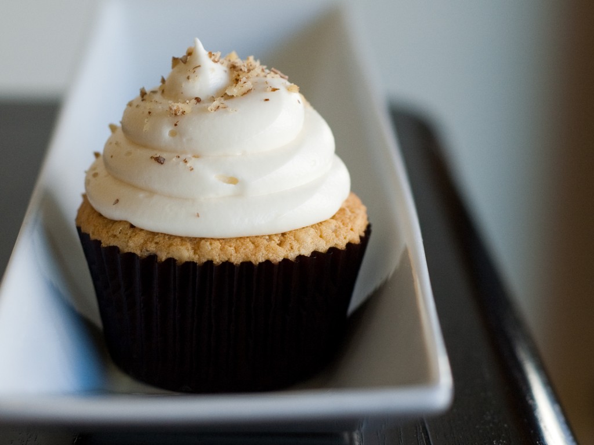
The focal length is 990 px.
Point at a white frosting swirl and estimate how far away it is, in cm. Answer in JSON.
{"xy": [219, 154], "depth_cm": 23.0}
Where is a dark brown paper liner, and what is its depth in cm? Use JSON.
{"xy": [223, 317], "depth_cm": 23.5}
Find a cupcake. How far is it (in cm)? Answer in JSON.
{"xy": [221, 231], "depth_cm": 22.5}
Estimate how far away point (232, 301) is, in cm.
23.2
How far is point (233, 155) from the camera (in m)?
0.231
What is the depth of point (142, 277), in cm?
23.3
